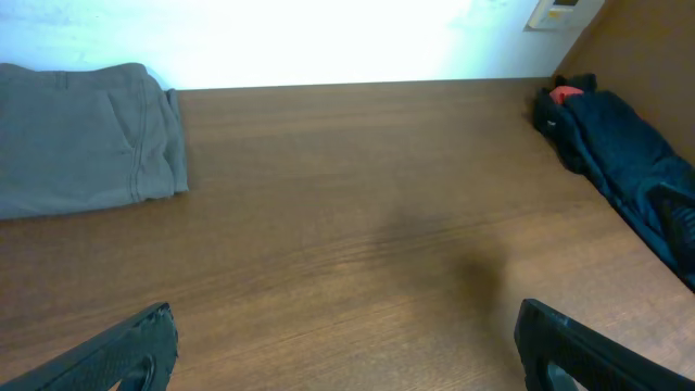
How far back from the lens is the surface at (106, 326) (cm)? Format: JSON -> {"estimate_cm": 35.4}
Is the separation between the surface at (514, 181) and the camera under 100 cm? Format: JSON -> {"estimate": true}
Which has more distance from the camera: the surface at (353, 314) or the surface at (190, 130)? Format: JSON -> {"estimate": "surface at (190, 130)"}
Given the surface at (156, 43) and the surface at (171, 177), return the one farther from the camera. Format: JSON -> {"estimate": "surface at (156, 43)"}
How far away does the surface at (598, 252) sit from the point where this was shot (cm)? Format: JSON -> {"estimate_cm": 56.9}
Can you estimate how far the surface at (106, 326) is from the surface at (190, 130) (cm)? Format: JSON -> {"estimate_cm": 32.0}
